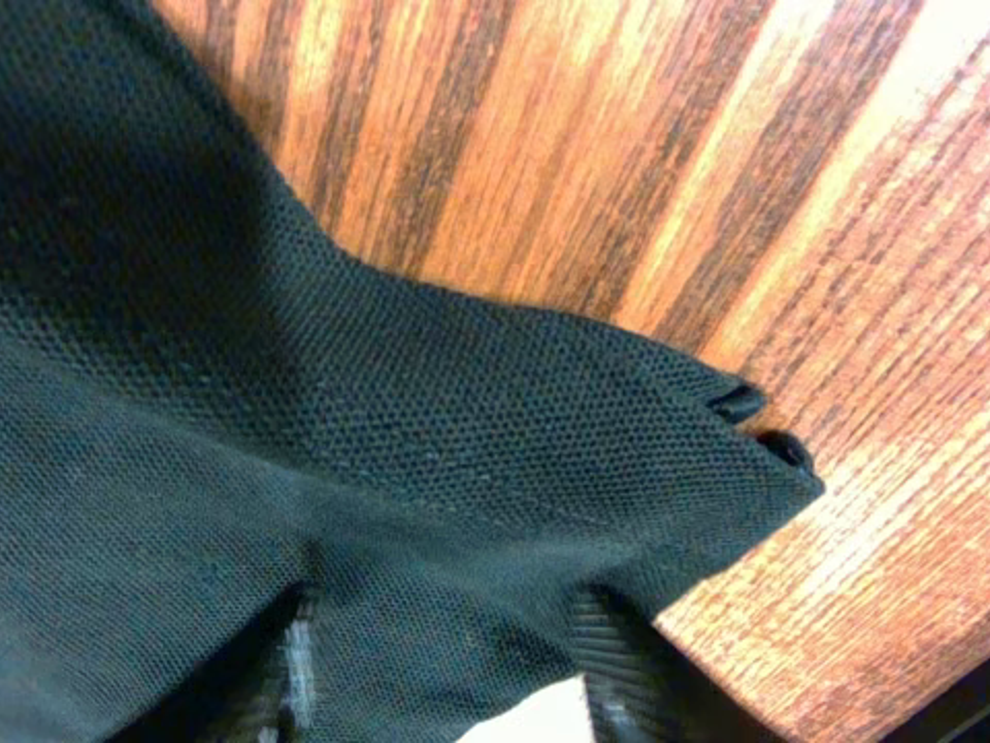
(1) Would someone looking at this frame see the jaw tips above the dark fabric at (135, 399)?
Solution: No
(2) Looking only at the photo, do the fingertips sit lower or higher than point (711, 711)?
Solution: Higher
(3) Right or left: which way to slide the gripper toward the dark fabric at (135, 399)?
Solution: Left
